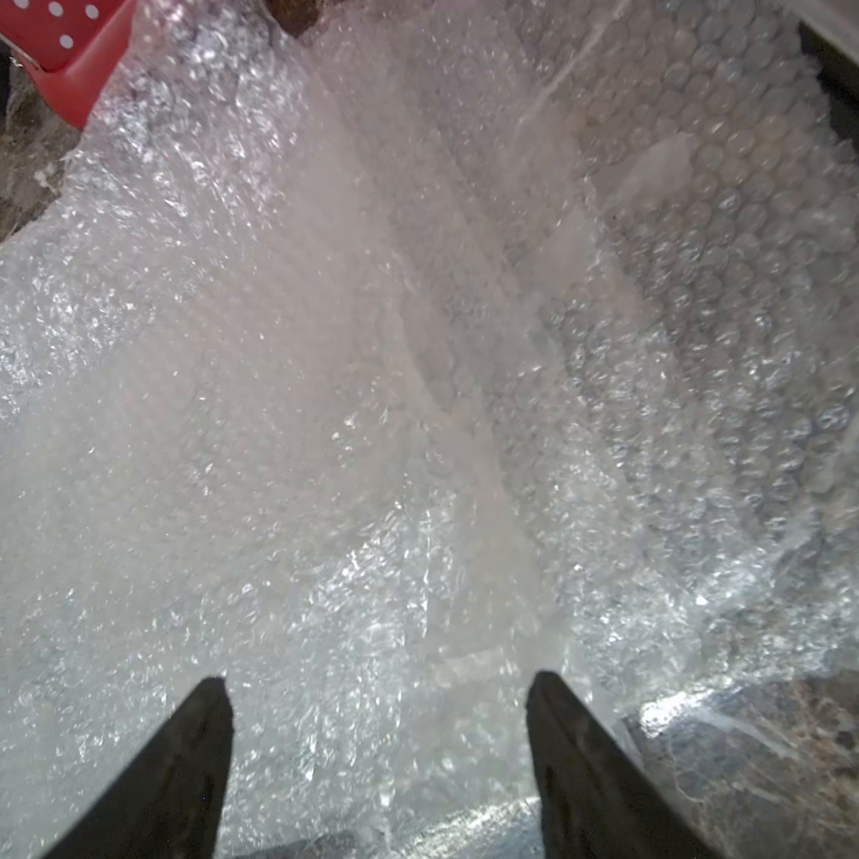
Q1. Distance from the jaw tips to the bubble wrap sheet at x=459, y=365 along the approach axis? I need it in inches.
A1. 4.9 inches

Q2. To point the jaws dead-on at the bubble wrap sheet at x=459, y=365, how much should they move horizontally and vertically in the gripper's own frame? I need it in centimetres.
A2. 3.2 centimetres right, 2.0 centimetres up

